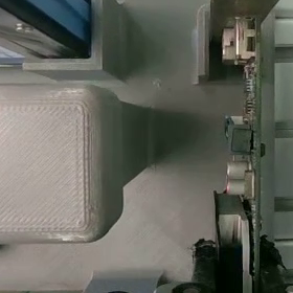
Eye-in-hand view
Is the gap between the camera and the surface at (237,17) smaller than 80 millimetres? Reply YES or NO. NO.
For the log: distance between the gpu @ (238,233) and the surface at (237,17)? A rough figure will do. Say it as you would aloud. Seventy-three millimetres.
i need the depth for the gpu @ (238,233)
A rough figure will do. Say it as you would aloud. One hundred thirty-eight millimetres.
